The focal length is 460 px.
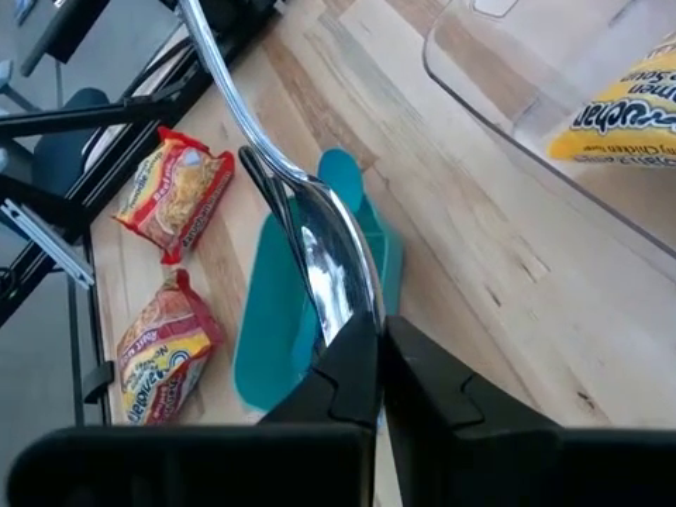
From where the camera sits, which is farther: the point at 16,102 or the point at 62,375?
the point at 62,375

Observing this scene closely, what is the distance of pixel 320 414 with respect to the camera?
6.1cm

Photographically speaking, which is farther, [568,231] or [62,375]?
[62,375]

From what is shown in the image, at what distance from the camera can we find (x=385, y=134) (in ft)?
1.284

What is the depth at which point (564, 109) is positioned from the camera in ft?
1.000

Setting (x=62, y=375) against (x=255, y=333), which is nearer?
(x=255, y=333)

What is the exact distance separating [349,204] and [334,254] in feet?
0.604

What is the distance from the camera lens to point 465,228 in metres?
0.320

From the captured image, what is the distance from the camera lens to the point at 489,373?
0.282 meters

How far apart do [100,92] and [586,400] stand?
193.3 centimetres

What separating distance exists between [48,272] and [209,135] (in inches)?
14.95

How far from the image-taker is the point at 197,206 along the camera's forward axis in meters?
0.481

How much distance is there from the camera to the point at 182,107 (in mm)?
600

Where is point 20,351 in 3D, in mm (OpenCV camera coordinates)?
(-1840, 567, 2621)

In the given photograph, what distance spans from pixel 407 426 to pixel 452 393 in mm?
16

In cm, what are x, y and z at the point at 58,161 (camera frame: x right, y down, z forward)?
(-99.6, -32.9, 161.7)

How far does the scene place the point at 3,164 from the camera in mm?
1279

